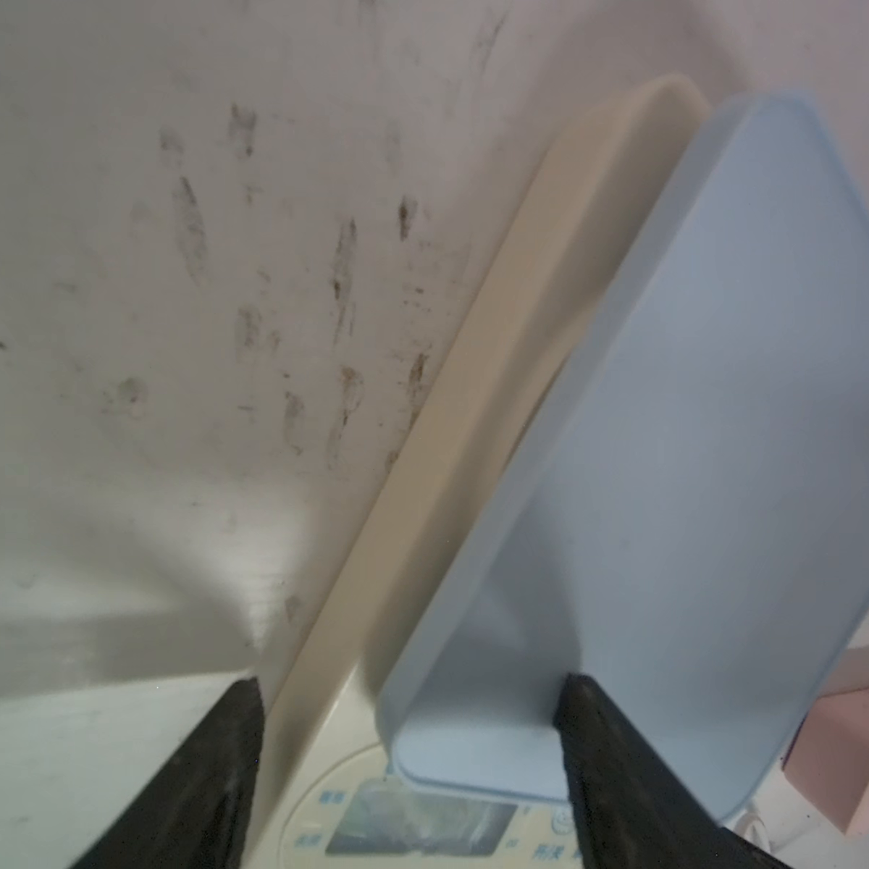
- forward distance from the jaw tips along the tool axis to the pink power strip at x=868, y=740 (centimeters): 5.7
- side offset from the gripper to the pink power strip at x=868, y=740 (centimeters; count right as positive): 17.9
